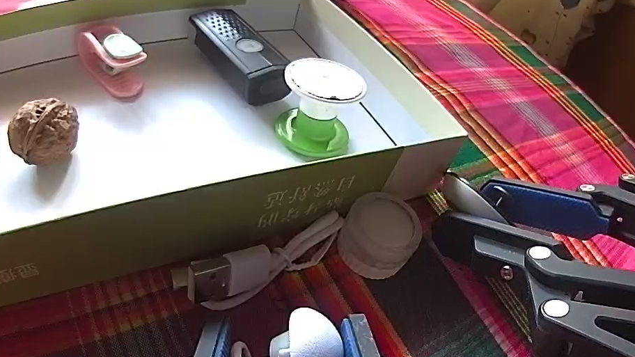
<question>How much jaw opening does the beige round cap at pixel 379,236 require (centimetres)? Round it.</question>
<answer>3</answer>
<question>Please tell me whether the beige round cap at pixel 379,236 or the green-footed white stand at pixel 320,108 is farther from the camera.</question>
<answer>green-footed white stand</answer>
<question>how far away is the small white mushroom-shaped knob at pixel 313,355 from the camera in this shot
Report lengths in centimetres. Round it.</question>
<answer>10</answer>
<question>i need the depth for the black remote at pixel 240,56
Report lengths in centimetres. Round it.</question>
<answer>18</answer>
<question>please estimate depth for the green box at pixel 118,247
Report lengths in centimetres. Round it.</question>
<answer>12</answer>
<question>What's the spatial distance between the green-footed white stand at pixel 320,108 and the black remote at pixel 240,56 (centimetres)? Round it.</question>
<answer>5</answer>
